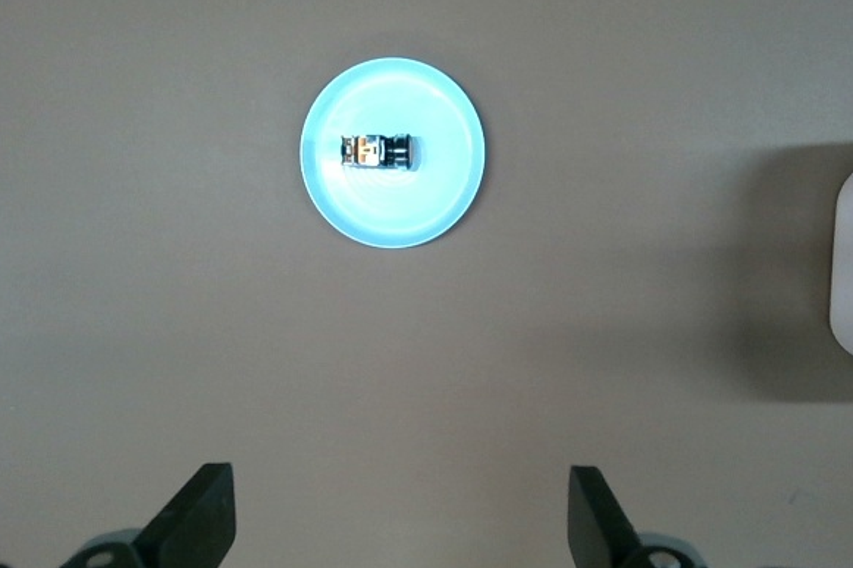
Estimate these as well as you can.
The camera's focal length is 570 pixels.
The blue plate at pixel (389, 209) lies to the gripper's left.
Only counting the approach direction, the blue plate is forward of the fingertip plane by 43 centimeters.
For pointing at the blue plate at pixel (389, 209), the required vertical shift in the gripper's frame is up.
